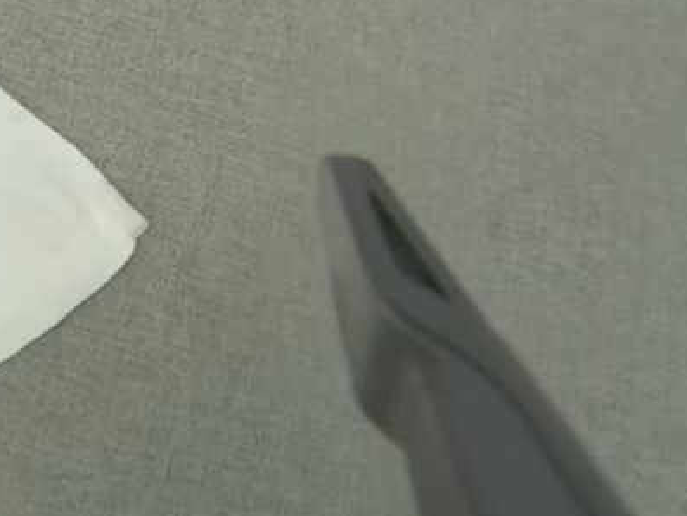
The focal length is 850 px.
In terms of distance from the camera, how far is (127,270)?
0.237 metres

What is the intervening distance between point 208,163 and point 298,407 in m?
0.075

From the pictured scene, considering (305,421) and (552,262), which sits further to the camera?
(552,262)

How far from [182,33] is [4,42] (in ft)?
0.187

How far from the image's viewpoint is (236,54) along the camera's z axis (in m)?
0.266

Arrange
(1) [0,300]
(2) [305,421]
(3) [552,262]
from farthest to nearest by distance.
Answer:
(3) [552,262] > (2) [305,421] > (1) [0,300]

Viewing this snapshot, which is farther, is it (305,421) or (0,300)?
(305,421)

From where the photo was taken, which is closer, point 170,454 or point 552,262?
point 170,454

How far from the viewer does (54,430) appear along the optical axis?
222 millimetres

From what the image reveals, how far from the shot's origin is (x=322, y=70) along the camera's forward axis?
0.911ft

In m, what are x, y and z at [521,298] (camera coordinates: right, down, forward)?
(0.054, 0.012, 0.289)

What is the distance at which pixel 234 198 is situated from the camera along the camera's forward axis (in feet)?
0.837

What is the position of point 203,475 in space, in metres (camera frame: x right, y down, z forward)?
(-0.038, 0.059, 0.237)

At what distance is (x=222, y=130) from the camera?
0.258m

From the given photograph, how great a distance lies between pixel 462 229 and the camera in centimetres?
28.5

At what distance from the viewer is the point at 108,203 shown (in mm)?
235

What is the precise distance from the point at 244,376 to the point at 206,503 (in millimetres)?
35

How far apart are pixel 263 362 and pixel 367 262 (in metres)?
0.161

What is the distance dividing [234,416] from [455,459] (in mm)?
172

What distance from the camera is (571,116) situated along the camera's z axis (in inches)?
12.40

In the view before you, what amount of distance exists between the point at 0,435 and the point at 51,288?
0.040m

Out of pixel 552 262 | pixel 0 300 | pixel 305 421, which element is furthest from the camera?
pixel 552 262

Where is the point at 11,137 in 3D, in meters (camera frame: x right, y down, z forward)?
(-0.094, -0.033, 0.228)
